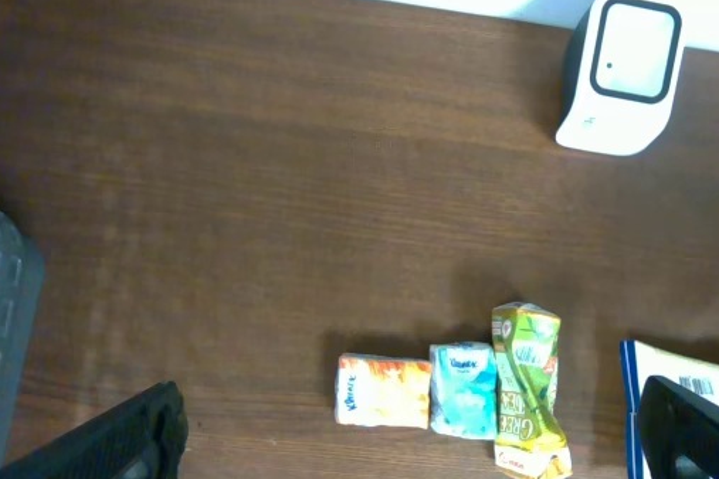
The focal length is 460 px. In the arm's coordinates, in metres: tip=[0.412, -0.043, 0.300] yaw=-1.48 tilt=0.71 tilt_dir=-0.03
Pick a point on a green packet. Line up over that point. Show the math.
Green packet: pixel (532, 447)
Where the gripper would land: (379, 371)
Error right in the picture ≈ 0.117 m
Error up in the picture ≈ -0.055 m
Picture right, in the arm's axes = (cos(yaw), sin(yaw)) = (cos(-1.48), sin(-1.48)) = (0.091, -0.996)
Picture up, in the arm's axes = (-sin(yaw), cos(yaw)) = (0.996, 0.091)
Move = error right × picture right + error up × picture up = 0.117 × (0.091, -0.996) + (-0.055) × (0.996, 0.091) = (-0.044, -0.122) m
New position = tip + move = (0.412, -0.043) + (-0.044, -0.122) = (0.368, -0.165) m
Length of the move = √((-0.044)² + (-0.122)²) = 0.130 m
Lined up before moving (within 0.02 m)? 0.130 ≥ 0.02, so no
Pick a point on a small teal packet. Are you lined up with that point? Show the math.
Small teal packet: pixel (463, 383)
Where the gripper would land: (379, 371)
Error right in the picture ≈ 0.066 m
Error up in the picture ≈ -0.009 m
Picture right, in the arm's axes = (cos(yaw), sin(yaw)) = (cos(-1.48), sin(-1.48)) = (0.091, -0.996)
Picture up, in the arm's axes = (-sin(yaw), cos(yaw)) = (0.996, 0.091)
Move = error right × picture right + error up × picture up = 0.066 × (0.091, -0.996) + (-0.009) × (0.996, 0.091) = (-0.003, -0.067) m
New position = tip + move = (0.412, -0.043) + (-0.003, -0.067) = (0.409, -0.110) m
Length of the move = √((-0.003)² + (-0.067)²) = 0.067 m
Lined up (within 0.02 m)? 0.067 ≥ 0.02, so no
